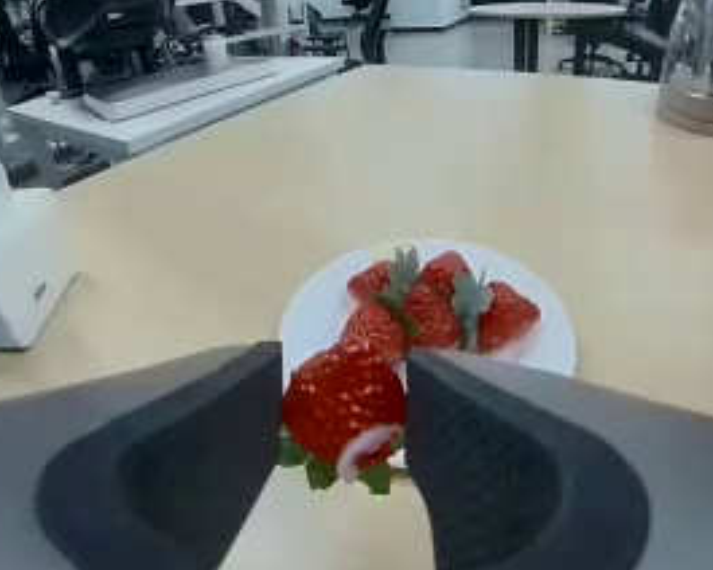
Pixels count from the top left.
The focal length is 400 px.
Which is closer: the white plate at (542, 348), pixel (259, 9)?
white plate at (542, 348)
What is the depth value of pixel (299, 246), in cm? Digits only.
30.3
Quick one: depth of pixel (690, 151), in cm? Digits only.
34.7
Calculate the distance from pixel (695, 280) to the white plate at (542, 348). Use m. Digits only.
0.128
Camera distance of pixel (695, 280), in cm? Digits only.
22.3
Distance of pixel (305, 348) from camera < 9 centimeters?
no
